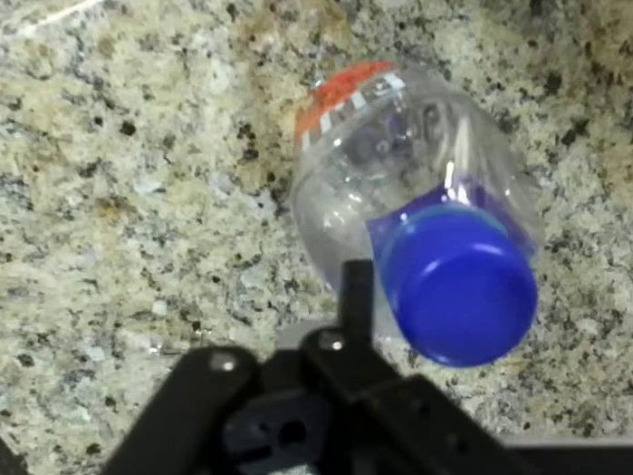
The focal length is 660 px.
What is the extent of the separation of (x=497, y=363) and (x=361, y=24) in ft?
0.605

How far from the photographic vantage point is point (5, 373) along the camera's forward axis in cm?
33.8

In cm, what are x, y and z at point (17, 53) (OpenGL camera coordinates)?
(-12.0, 7.5, -28.5)

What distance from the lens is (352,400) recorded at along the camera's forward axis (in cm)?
10.0

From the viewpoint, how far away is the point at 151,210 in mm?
309

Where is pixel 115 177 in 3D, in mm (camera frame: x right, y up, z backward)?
(-87, 26, -303)

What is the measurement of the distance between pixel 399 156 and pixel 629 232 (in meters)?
0.191

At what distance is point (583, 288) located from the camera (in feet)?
1.074

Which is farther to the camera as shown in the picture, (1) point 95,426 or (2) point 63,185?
(1) point 95,426

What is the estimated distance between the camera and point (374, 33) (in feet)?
0.926

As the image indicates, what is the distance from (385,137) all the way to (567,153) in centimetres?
15.3

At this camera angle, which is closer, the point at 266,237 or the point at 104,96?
the point at 104,96

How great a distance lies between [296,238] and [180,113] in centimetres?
7.5

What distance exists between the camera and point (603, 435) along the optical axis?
1.183 feet

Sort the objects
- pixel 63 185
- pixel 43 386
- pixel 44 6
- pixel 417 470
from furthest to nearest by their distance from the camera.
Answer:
pixel 43 386 > pixel 63 185 > pixel 44 6 > pixel 417 470

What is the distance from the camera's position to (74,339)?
1.089 feet

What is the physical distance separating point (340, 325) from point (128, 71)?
0.199 m

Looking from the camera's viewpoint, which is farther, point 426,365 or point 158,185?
point 426,365

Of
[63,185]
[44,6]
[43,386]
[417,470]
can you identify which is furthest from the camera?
[43,386]

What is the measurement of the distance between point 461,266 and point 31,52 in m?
0.222

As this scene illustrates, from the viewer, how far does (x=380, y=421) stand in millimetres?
91

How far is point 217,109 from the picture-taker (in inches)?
11.54

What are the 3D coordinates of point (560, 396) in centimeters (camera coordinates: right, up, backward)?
(13.3, -8.7, -35.0)
